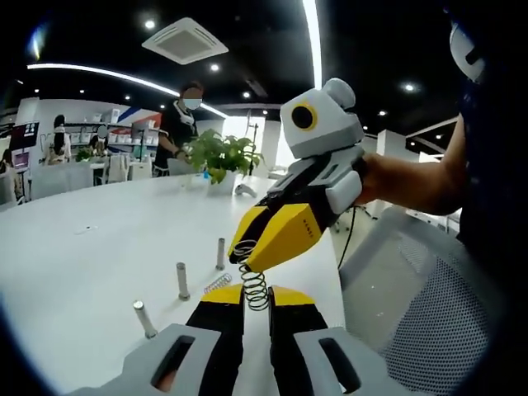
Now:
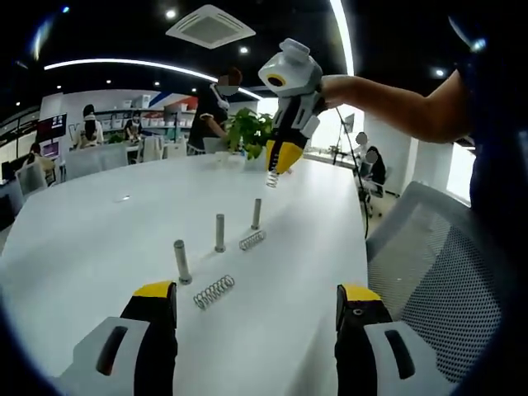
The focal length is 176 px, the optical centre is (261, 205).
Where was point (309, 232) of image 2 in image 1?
[278, 268]
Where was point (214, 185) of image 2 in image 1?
[175, 214]
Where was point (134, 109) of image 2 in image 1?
[103, 123]
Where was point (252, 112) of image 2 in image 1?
[217, 134]
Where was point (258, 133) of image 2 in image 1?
[222, 156]
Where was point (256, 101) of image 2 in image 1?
[222, 119]
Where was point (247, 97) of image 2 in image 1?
[212, 116]
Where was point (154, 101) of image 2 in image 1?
[123, 116]
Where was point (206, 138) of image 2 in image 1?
[171, 159]
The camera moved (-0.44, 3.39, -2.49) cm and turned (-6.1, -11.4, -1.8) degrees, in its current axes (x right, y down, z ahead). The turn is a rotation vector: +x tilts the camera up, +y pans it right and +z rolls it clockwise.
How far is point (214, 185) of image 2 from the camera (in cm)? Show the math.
Match in image 1: (175, 214)
Lens distortion: too large to triangulate
Estimated depth ≈ 57.4 cm
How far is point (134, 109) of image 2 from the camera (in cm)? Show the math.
Match in image 1: (103, 123)
Lens distortion: too large to triangulate
Estimated depth ≈ 317.2 cm
